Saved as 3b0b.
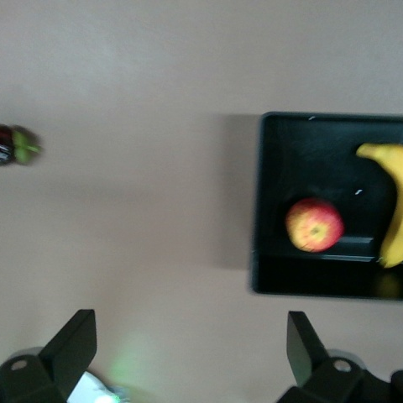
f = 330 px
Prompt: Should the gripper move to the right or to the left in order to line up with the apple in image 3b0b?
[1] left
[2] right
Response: 2

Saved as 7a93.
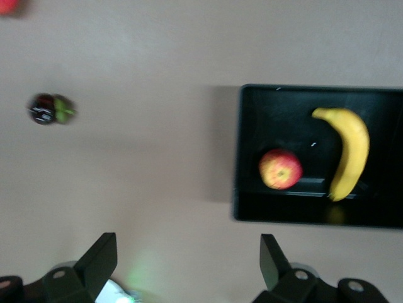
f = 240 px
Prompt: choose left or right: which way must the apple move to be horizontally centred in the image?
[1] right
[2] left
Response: 2

